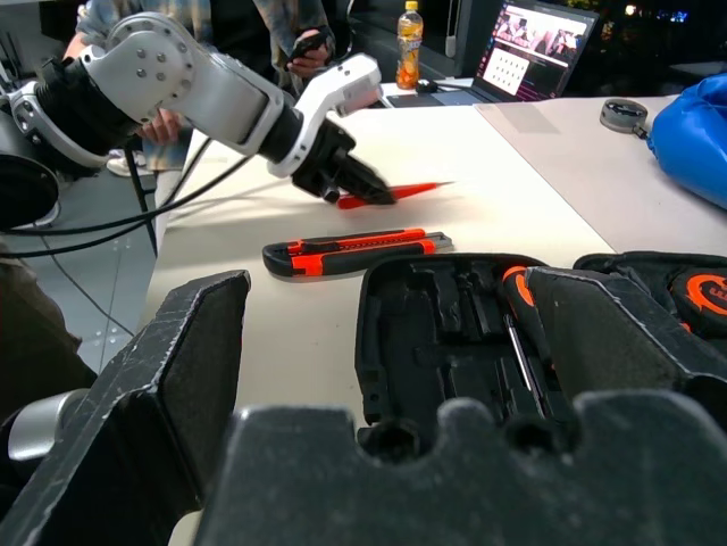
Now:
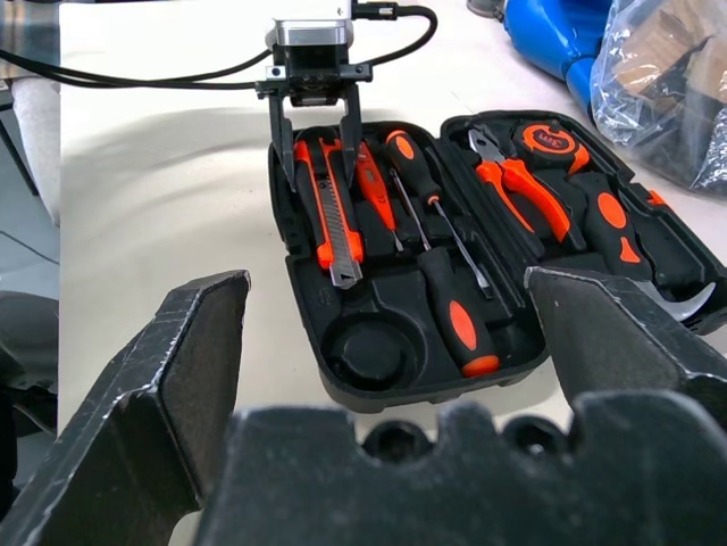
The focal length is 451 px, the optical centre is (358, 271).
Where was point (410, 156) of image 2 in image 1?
[531, 302]
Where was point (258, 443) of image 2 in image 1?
on the gripper
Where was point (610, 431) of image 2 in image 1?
on the gripper
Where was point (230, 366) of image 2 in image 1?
on the gripper
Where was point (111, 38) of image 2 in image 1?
hidden
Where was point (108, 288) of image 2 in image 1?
hidden
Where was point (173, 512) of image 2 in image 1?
on the gripper
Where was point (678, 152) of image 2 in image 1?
out of view
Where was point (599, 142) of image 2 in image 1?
out of view
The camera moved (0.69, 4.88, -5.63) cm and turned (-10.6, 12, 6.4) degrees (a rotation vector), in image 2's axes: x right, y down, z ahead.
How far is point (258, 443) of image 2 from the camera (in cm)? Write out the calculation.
Match in image 1: it moves with the camera, so can't triangulate
Depth by eye ~ 4.7 cm
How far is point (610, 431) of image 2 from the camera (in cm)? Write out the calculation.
Match in image 1: it moves with the camera, so can't triangulate
Depth by eye ~ 4.7 cm
